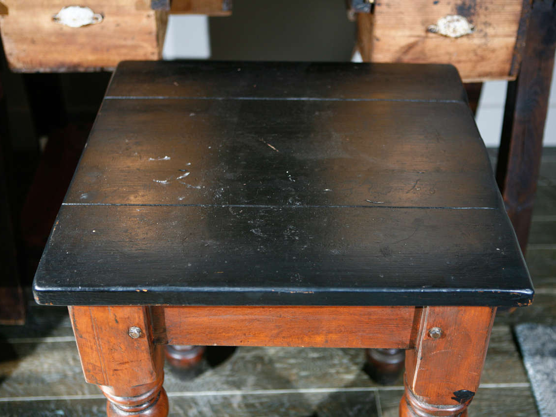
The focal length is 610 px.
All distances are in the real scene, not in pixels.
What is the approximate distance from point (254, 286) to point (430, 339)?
0.22 m

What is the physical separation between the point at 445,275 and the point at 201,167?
1.17 feet

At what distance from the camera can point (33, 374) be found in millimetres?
1280

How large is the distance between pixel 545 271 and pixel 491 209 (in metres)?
0.90

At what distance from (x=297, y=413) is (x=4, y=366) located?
2.06ft

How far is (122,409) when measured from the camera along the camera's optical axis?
0.79 m

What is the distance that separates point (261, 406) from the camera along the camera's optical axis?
1211mm

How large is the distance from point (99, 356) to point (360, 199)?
14.5 inches

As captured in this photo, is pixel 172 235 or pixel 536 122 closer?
pixel 172 235

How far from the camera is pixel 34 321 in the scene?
1410 mm

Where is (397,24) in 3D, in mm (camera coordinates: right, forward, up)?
(222, 1125, 341)

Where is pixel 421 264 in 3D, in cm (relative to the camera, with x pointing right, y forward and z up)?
(16, 67, -6)

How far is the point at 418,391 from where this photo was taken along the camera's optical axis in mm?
747

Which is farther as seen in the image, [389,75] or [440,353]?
[389,75]

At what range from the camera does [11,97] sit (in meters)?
1.93

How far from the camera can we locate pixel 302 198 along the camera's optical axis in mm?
773

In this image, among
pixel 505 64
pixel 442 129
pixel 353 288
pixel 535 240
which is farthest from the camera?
pixel 535 240

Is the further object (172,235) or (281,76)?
(281,76)

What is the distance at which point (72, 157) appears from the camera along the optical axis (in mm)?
1486

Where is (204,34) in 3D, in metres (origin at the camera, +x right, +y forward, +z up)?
(-0.22, 1.81, 0.52)

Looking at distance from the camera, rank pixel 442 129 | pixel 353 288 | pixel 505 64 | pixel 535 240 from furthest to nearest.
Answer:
pixel 535 240
pixel 505 64
pixel 442 129
pixel 353 288

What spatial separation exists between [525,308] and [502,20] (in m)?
0.69

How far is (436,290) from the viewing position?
0.65 meters
